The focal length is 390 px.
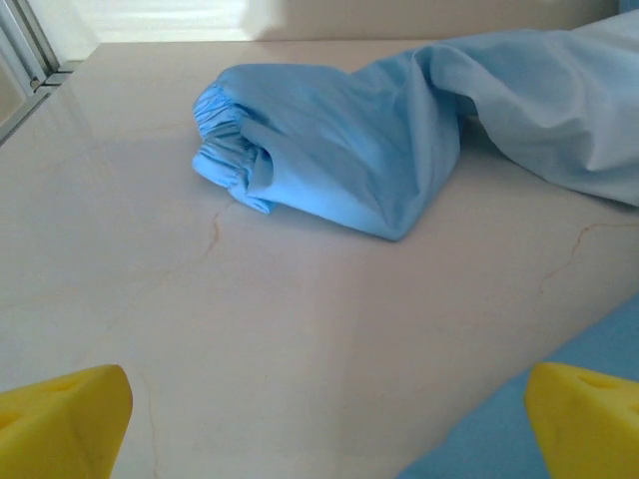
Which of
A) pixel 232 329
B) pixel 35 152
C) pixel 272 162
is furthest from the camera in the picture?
pixel 35 152

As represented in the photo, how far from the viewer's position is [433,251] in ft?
0.72

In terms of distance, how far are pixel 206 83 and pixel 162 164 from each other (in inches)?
4.94

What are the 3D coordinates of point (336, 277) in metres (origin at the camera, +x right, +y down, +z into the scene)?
(0.009, 0.021, 0.210)

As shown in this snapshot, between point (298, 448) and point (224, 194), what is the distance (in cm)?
16.2

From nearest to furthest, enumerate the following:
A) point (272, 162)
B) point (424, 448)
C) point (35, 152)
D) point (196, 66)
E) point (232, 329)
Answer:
point (424, 448), point (232, 329), point (272, 162), point (35, 152), point (196, 66)

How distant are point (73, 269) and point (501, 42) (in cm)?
30.0

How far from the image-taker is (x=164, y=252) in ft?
0.73

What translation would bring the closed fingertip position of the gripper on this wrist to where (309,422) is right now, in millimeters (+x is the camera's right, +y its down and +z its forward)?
(-6, 40, 66)

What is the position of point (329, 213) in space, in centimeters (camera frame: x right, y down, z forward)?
(0.6, -1.5, 22.3)

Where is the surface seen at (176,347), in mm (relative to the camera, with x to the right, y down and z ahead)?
(-67, 51, 183)

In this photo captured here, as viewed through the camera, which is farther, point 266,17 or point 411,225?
point 266,17

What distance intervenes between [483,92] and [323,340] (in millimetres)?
167

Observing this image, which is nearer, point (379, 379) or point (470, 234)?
point (379, 379)

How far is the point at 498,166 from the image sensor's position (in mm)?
274

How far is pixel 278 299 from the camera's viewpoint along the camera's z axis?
0.20 meters

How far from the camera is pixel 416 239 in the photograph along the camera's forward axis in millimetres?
228

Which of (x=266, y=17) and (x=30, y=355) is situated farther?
(x=266, y=17)

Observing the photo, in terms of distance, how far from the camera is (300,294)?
0.20 meters

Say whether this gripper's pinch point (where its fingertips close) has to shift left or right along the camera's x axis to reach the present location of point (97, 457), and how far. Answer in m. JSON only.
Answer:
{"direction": "left", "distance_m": 0.049}

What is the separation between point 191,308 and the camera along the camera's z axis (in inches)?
7.78

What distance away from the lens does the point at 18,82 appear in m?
0.41

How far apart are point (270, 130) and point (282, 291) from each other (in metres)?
0.11

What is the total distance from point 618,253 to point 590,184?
5.1 cm

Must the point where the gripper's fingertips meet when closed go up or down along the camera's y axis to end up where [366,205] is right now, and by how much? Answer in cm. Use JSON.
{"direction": "up", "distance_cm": 5.4}

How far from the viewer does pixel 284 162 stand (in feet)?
0.74

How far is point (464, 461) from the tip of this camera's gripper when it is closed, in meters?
0.08
